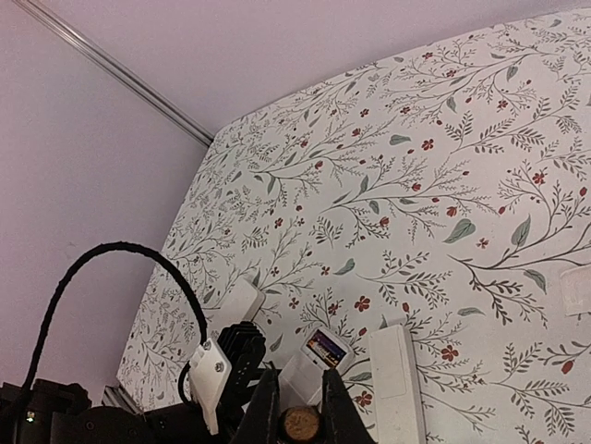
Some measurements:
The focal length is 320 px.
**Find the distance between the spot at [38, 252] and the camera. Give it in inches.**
20.8 in

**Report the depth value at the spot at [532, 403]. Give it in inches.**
6.3 in

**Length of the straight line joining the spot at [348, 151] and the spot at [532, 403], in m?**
0.376 m

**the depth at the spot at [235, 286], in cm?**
43.2 cm

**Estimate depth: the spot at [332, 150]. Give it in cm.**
46.2 cm

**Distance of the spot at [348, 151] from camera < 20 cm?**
no

